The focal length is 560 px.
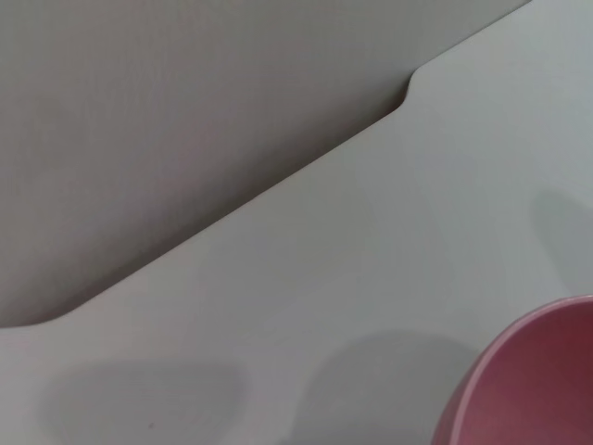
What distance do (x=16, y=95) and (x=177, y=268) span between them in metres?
0.15

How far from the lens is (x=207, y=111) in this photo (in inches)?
13.44

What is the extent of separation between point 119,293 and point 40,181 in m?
0.09

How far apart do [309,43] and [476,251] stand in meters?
0.18

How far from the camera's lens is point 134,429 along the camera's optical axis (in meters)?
0.30

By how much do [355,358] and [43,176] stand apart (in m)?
0.20

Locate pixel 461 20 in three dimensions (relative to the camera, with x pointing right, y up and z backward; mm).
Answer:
(150, 178, -497)

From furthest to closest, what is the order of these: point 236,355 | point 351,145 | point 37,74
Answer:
point 351,145
point 236,355
point 37,74

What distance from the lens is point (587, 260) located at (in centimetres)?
37.9

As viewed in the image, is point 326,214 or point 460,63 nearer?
point 326,214

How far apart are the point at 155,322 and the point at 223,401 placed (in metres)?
0.06

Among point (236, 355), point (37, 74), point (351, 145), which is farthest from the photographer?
point (351, 145)

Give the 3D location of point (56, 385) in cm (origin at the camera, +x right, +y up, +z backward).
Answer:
(-12.6, -8.7, -30.9)

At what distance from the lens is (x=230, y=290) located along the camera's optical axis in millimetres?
350

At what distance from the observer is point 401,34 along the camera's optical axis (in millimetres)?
440

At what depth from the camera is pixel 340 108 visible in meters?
0.45

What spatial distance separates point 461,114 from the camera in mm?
461

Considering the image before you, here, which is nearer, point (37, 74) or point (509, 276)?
point (37, 74)

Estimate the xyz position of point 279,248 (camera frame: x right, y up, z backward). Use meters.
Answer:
(-0.007, -0.016, -0.371)

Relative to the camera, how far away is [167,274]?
355 millimetres

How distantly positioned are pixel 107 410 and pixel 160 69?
18.1 centimetres

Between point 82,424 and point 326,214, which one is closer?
point 82,424

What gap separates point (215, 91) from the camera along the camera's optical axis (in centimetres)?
33.5
